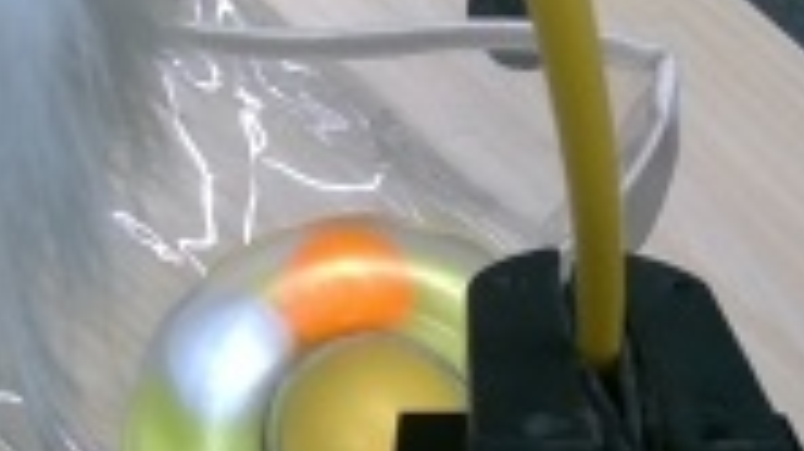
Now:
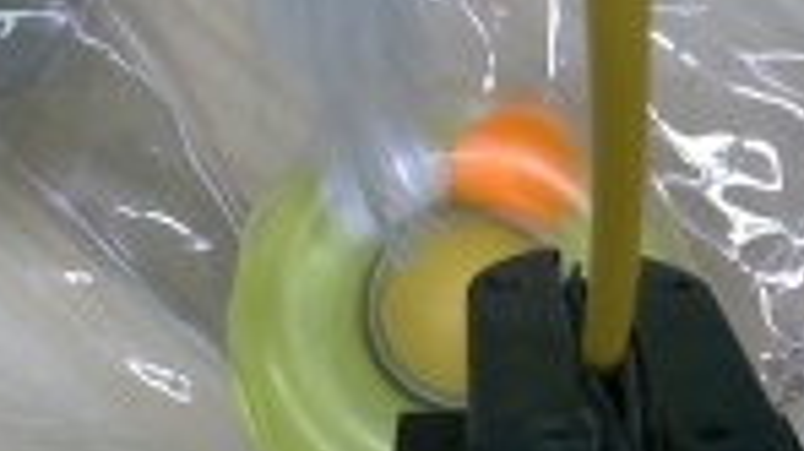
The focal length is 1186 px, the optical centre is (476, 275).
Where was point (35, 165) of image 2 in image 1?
out of view
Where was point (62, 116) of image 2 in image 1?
out of view
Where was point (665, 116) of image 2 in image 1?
hidden
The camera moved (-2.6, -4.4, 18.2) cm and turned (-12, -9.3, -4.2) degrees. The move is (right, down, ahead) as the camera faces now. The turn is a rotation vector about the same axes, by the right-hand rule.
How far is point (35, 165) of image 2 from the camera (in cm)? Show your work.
Match in image 1: out of view, so can't triangulate
Estimated depth ≈ 27.4 cm
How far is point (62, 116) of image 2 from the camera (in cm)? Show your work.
Match in image 1: out of view, so can't triangulate
Estimated depth ≈ 27.4 cm
